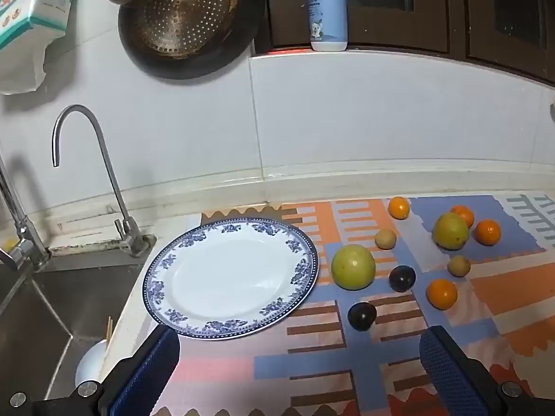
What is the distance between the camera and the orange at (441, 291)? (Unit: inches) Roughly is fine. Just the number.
11
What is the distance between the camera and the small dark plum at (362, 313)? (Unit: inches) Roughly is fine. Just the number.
11
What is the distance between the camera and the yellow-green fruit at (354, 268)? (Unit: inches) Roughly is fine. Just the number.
12
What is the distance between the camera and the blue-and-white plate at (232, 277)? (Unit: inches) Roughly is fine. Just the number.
14
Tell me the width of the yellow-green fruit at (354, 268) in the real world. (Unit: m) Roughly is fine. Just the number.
0.05
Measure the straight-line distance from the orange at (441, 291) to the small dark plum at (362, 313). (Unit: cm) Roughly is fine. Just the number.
9
